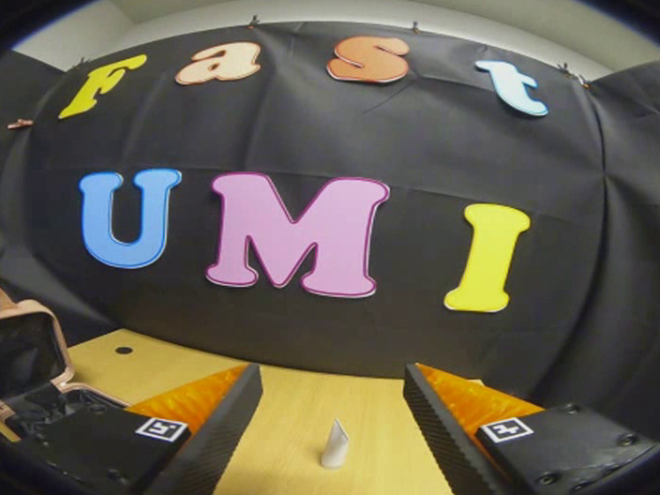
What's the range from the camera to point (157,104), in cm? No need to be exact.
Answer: 55 centimeters.
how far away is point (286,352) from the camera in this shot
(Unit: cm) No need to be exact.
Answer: 62 centimeters.
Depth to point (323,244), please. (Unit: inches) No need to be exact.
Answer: 22 inches.
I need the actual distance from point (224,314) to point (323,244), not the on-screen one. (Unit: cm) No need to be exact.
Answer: 30 centimeters.
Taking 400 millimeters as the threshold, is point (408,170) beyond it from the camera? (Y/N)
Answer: Y.
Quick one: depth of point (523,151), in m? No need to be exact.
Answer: 0.51 meters.
